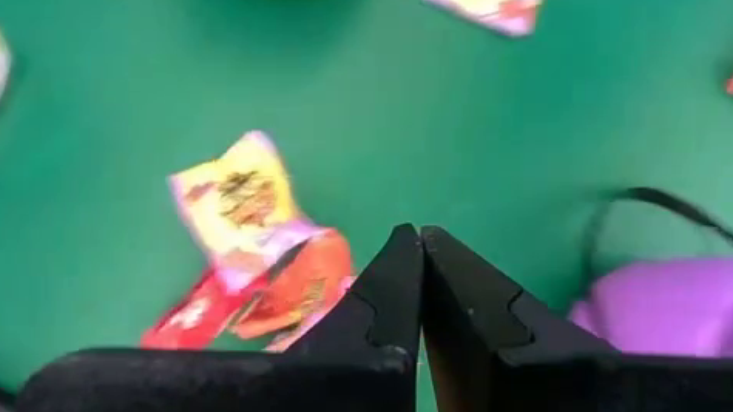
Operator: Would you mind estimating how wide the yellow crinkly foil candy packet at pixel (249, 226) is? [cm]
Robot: 6.5 centimetres
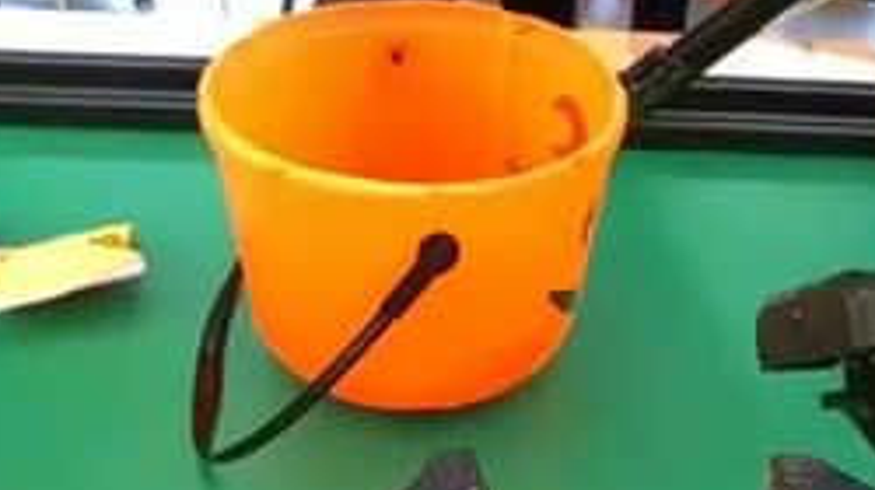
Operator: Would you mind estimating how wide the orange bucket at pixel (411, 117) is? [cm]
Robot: 14.8 centimetres
